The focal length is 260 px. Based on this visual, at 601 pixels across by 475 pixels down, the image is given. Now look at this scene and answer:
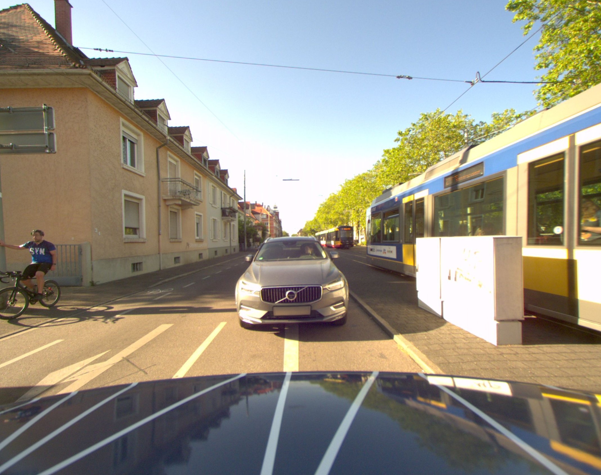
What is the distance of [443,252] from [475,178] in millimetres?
1886

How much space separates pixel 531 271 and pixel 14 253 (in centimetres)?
1039

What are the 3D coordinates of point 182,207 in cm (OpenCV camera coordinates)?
(-779, -197, 1655)

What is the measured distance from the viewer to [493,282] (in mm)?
3321

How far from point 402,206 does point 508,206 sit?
3946 mm

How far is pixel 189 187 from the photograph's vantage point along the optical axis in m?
15.5

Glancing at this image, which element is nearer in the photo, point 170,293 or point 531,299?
point 531,299

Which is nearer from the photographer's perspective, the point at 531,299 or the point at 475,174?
the point at 531,299

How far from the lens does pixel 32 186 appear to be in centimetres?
880

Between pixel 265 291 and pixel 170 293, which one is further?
pixel 170 293

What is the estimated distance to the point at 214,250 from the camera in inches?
924

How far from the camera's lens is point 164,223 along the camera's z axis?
46.7 feet

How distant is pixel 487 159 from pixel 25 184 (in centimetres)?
1393

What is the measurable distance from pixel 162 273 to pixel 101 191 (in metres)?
5.05

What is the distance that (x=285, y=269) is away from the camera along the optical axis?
504 cm

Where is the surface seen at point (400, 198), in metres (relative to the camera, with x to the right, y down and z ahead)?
(3.24, -1.27, 8.62)

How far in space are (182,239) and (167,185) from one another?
3751 mm

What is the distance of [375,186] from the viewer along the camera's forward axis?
136ft

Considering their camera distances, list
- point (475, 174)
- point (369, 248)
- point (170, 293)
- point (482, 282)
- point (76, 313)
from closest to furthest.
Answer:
point (482, 282)
point (475, 174)
point (76, 313)
point (170, 293)
point (369, 248)

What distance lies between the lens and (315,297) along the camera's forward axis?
12.3ft

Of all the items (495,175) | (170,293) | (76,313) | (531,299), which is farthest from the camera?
(170,293)

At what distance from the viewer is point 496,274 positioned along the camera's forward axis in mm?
3270

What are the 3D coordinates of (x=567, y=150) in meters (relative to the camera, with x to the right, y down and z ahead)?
(3.40, -1.11, 3.48)
